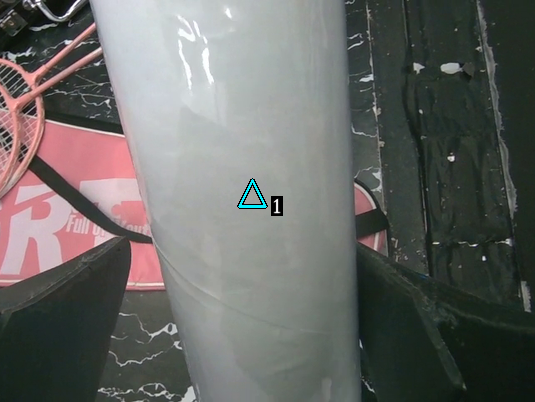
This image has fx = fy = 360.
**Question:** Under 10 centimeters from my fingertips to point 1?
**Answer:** yes

